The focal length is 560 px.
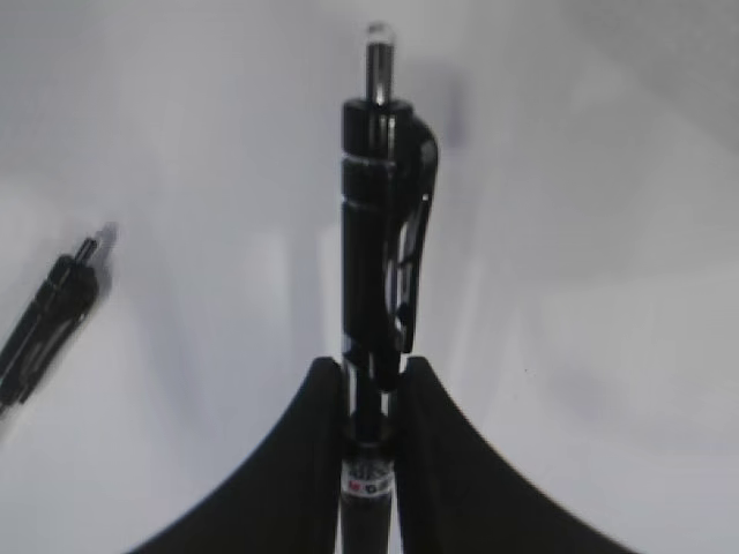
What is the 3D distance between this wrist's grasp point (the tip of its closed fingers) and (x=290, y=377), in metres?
0.085

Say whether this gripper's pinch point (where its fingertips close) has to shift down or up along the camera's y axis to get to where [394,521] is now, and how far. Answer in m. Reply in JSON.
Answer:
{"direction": "down", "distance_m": 0.073}

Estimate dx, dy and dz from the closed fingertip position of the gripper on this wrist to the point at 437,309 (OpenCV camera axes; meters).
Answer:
(0.024, -0.006, 0.081)

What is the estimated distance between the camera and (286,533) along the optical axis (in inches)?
2.44

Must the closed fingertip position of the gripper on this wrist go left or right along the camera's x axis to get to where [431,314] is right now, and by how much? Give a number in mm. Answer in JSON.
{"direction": "right", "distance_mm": 22}

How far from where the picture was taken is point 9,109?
0.177 m

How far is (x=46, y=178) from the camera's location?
0.181 metres

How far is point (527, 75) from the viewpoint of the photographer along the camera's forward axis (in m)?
0.193

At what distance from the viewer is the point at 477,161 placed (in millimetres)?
196

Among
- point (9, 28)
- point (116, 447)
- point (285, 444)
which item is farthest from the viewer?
point (116, 447)

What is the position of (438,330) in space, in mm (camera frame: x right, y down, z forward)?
(24, 27, 203)

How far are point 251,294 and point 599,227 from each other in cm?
12.6

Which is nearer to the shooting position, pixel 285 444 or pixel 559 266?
pixel 285 444

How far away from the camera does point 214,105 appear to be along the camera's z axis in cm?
18.3

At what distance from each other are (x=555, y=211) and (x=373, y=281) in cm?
12.3

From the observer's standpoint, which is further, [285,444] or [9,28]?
[9,28]

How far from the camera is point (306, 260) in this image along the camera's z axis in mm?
194

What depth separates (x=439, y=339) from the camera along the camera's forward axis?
20.3 cm

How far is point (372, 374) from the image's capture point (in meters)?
0.106

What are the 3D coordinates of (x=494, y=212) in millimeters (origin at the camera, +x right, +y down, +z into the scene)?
(43, -15, 199)

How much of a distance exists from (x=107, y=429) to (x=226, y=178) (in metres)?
0.095

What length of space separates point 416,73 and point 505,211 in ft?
0.185

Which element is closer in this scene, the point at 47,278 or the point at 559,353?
the point at 47,278

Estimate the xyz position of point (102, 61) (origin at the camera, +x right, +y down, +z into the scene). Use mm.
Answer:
(-84, -60, 178)

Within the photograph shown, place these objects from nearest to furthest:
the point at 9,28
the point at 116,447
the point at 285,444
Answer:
the point at 285,444
the point at 9,28
the point at 116,447

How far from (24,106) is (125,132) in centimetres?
3.0

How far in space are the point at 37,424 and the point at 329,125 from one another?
0.140 meters
